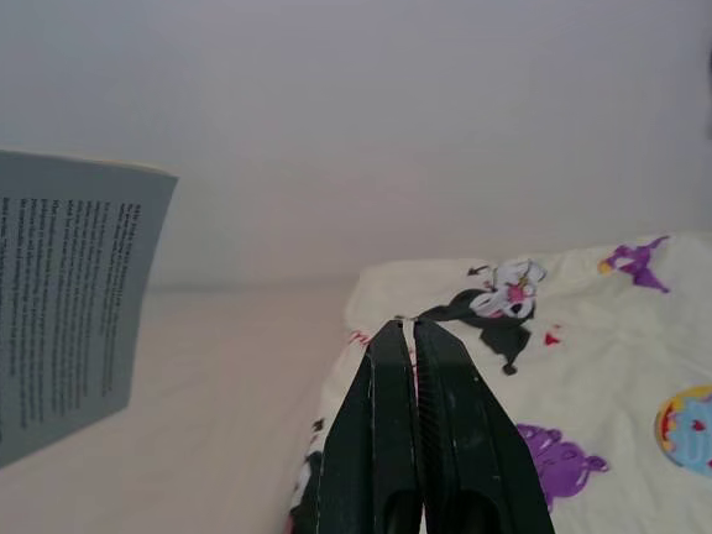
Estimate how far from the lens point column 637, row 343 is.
63.5 cm

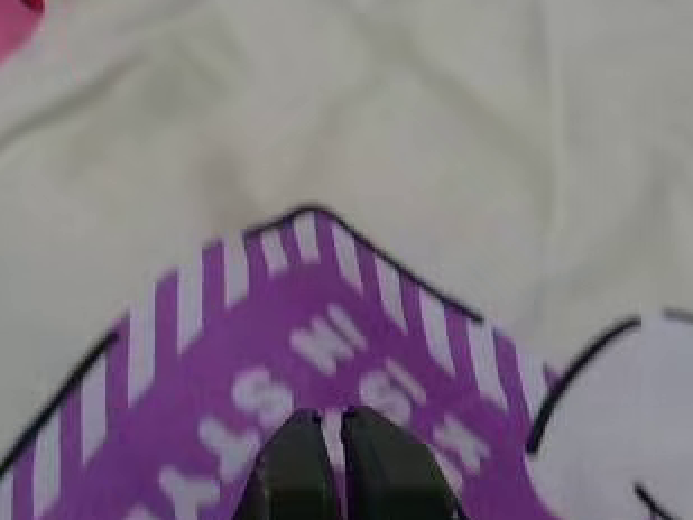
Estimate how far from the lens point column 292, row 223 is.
17.6 cm

